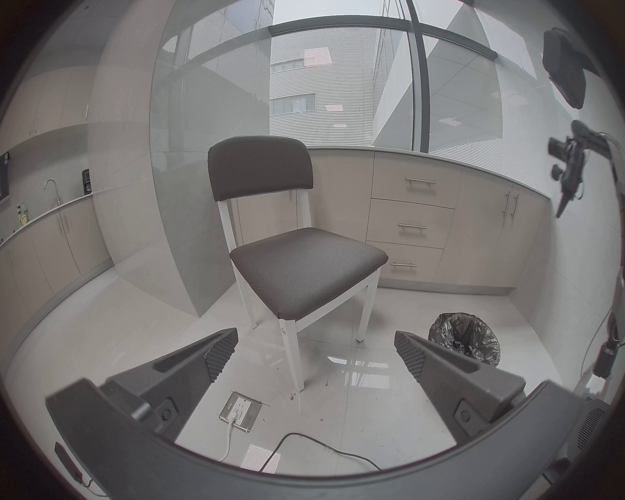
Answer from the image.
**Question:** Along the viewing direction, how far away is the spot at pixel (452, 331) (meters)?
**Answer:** Around 0.411 m.

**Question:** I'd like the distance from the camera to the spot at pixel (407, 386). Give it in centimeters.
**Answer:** Close to 46.7 cm.

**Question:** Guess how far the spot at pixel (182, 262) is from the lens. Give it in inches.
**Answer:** Approximately 25.4 in.

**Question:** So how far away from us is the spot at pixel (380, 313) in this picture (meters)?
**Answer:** Close to 0.828 m.

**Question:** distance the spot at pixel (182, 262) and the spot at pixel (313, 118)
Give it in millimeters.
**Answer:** Just about 1369 mm.

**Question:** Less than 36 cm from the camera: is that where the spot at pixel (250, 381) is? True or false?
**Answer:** False.

